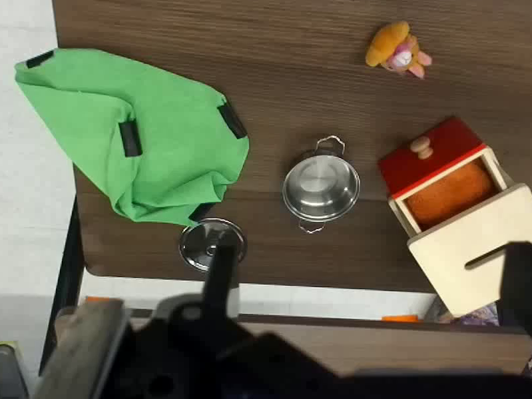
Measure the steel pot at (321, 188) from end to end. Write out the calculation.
True size ≈ 9.7 cm
Opposite edges: (287, 207), (350, 164)
Size in pixels = √((350 - 287)² + (207 - 164)²) = 76 px
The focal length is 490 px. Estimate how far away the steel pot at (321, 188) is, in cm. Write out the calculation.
Depth = focal length · true size / size in pixels = 490 · 9.7 / 76 = 62.5 cm
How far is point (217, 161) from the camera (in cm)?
61.1
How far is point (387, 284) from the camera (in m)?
0.749
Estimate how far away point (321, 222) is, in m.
0.678
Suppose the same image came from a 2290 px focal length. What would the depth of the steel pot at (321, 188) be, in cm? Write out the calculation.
Depth = focal length · true size / size in pixels = 2290 · 9.7 / 76 = 292.3 cm
